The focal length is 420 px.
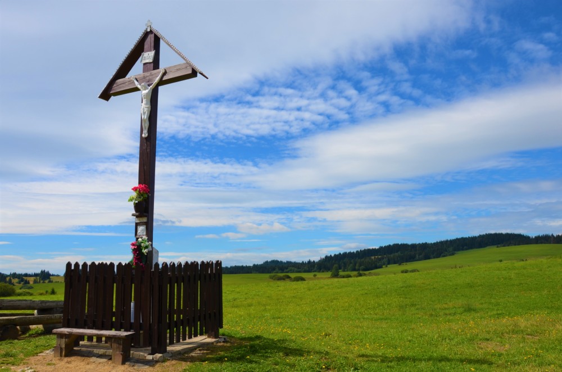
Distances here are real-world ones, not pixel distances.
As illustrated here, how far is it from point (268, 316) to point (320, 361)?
11.4 m

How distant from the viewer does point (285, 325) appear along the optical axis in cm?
1611

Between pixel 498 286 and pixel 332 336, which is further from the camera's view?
pixel 498 286

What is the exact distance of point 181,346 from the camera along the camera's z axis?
10062mm

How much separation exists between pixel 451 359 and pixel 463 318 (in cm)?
918

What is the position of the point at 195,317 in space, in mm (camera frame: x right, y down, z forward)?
(-2193, 3394, 10750)

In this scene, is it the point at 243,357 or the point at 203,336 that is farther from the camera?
the point at 203,336

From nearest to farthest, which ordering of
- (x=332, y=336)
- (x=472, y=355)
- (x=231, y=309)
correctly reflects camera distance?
1. (x=472, y=355)
2. (x=332, y=336)
3. (x=231, y=309)

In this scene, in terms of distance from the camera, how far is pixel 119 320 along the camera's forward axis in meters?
9.61

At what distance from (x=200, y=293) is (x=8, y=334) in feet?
20.5

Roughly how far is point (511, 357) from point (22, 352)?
12311 millimetres

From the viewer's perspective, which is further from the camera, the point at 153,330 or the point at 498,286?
the point at 498,286

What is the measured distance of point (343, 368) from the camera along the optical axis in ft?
28.9

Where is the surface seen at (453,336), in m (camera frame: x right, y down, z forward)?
(5.56, 4.85, 13.46)

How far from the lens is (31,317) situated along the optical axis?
494 inches

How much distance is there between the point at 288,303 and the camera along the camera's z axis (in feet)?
85.4

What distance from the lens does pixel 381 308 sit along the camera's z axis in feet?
74.3

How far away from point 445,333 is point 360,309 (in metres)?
8.54

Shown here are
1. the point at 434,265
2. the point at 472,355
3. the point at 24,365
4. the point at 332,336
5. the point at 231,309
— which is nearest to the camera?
the point at 24,365

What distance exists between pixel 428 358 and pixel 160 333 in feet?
21.6

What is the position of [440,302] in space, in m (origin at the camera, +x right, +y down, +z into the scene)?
(8.97, 6.51, 23.42)

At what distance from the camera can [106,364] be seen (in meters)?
9.12

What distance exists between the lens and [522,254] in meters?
71.4
